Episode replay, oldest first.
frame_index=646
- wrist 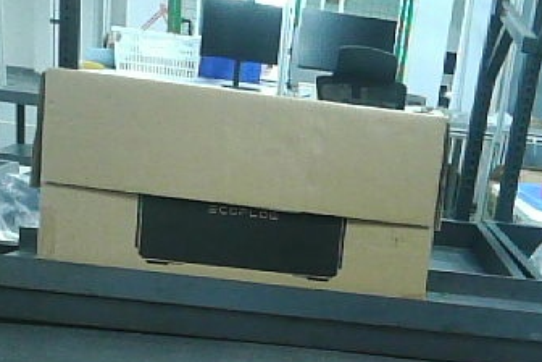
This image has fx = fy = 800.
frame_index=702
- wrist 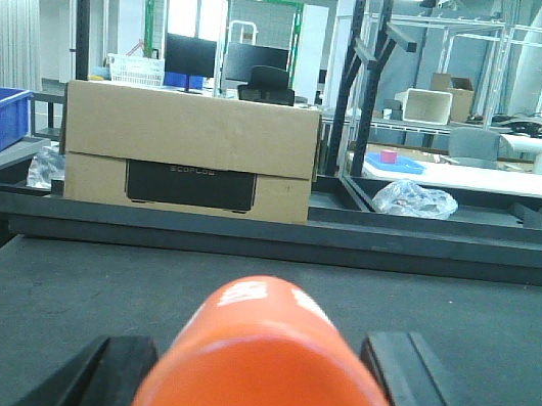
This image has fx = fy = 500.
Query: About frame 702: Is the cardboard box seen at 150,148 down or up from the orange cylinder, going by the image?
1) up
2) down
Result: 1
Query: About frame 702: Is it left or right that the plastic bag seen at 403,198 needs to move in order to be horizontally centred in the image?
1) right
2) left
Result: 2
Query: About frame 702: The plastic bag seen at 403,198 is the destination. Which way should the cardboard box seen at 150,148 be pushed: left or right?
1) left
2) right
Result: 2
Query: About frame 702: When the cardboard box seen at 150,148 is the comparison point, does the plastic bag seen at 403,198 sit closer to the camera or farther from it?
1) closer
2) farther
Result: 2
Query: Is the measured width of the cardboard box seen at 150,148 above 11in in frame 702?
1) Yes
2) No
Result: 2
